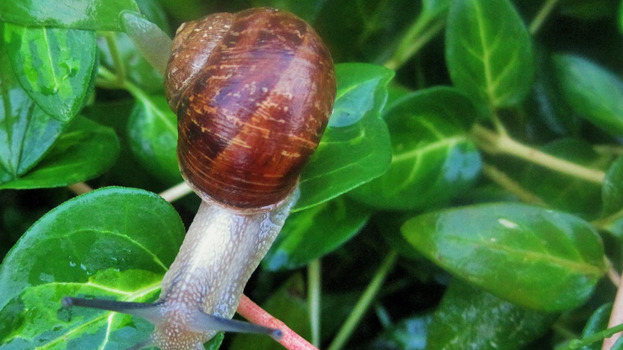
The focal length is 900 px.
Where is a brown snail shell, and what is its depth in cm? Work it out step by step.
Pixel: (248, 104)
Endpoints: (237, 208), (259, 8)
Apparent size = √((259 - 237)² + (208 - 8)²) = 201 px
Actual size ≈ 2.9 cm
Distance from the camera = focal length × actual size / apparent size = 900 × 2.9 / 201 = 13.0 cm
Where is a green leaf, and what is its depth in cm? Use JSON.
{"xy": [76, 336], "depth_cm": 12.0}
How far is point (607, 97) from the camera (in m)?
0.156
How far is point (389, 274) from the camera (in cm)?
17.4
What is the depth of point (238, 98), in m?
0.128
